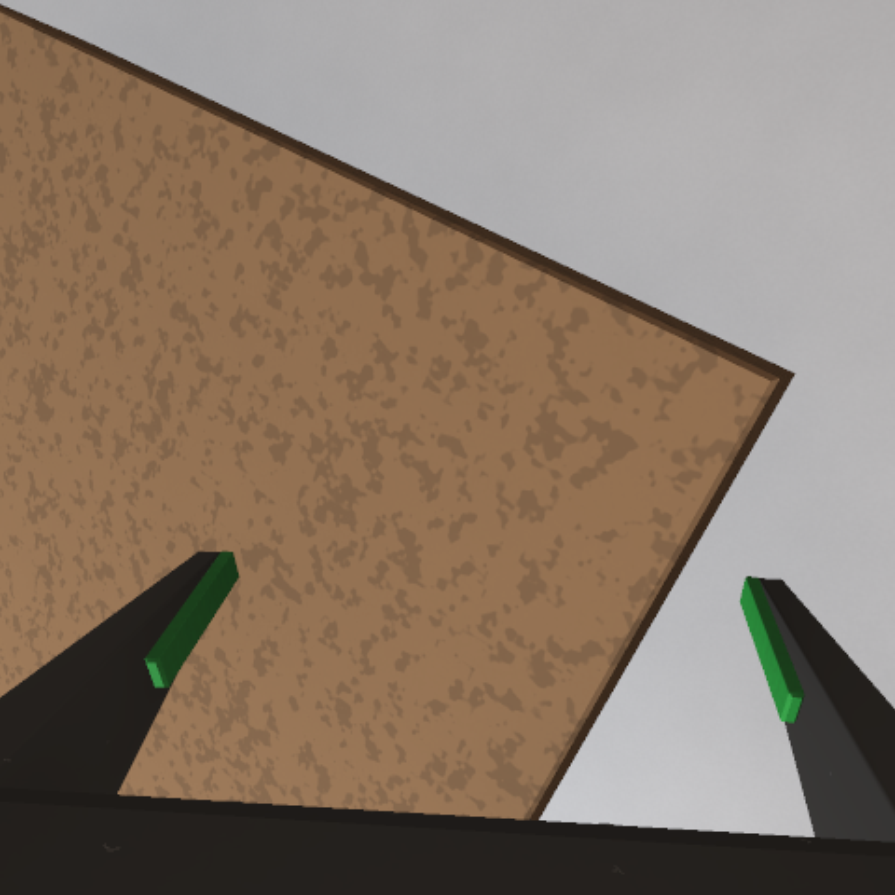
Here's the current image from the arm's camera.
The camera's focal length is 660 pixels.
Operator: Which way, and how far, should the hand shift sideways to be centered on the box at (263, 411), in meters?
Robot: It comes to 0.04 m left.
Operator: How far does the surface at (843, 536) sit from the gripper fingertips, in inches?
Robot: I estimate 3 in.
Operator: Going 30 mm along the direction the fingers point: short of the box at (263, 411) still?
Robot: nope
